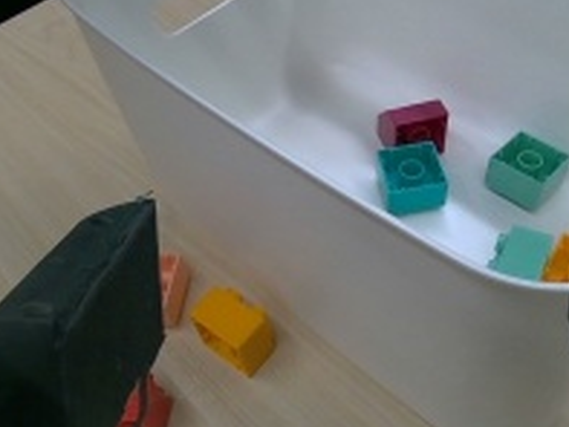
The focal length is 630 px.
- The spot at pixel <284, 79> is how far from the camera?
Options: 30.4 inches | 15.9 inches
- 15.9 inches
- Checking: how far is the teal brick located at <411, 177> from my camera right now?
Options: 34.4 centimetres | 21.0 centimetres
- 34.4 centimetres
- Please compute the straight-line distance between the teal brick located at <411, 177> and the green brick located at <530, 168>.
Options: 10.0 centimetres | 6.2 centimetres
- 6.2 centimetres
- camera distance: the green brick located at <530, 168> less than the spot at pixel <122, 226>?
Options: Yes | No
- No
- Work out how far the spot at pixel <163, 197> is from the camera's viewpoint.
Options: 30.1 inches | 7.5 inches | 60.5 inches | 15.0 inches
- 15.0 inches
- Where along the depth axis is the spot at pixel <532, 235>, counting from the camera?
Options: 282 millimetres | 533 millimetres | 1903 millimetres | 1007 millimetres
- 282 millimetres
